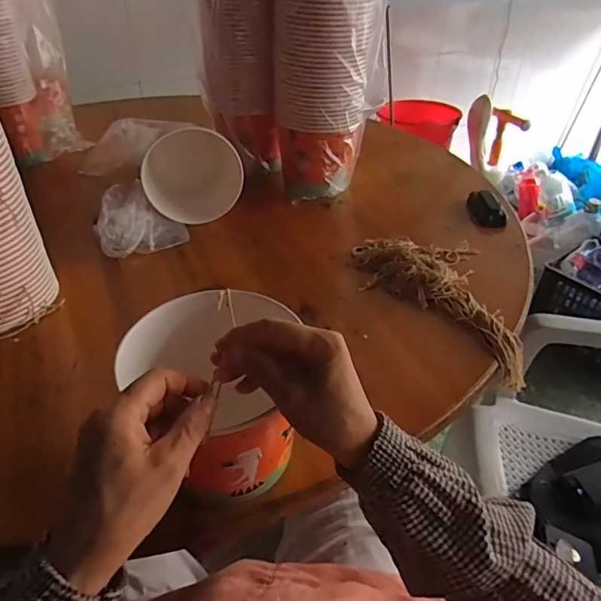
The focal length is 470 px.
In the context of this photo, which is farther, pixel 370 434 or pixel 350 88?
pixel 350 88

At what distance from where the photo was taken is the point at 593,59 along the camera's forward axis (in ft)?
7.477

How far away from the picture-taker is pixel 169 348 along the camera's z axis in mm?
407

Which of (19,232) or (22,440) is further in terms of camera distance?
(19,232)

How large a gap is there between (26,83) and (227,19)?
17.85 inches

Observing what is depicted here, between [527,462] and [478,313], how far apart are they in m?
0.421

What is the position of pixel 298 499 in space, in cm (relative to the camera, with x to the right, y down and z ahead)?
(-0.2, 19.0, 45.0)

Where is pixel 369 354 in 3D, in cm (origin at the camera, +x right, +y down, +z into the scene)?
(8.7, 6.8, 59.7)

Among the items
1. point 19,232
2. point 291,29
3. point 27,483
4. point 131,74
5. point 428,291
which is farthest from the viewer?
point 131,74

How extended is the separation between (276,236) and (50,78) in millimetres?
624

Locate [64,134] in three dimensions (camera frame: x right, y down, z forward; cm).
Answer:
(-53.2, -37.4, 106.7)

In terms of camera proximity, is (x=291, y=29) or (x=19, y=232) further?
(x=291, y=29)

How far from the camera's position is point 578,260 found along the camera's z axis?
1.636 meters

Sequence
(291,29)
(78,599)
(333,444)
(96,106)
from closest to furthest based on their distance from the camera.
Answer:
(78,599)
(333,444)
(291,29)
(96,106)

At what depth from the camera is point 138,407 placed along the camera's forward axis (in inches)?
11.05

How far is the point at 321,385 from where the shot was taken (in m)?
0.310

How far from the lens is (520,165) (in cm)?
224.3

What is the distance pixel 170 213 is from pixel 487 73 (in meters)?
1.905

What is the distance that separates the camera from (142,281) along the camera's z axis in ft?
2.292

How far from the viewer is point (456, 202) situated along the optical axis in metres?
0.926

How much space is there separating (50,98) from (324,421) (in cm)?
101.9

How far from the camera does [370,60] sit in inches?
31.38

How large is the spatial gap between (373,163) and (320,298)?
552 millimetres
